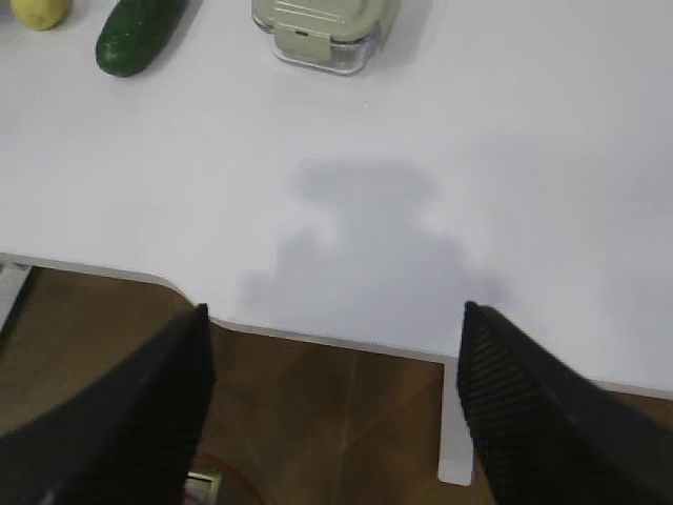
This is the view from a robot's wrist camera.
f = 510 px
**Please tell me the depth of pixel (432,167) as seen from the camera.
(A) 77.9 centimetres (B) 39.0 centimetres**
(B) 39.0 centimetres

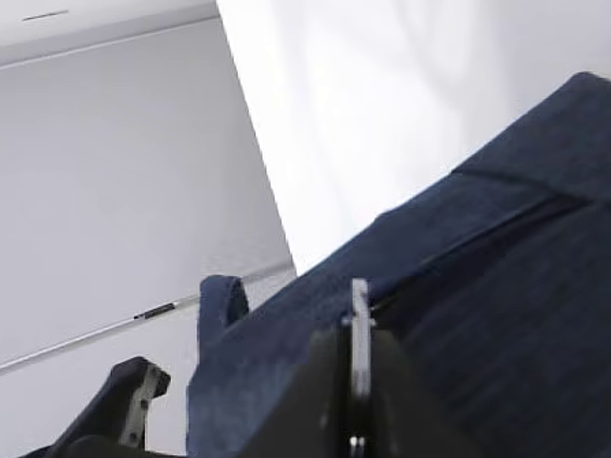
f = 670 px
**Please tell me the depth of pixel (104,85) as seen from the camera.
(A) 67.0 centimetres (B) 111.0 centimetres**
(B) 111.0 centimetres

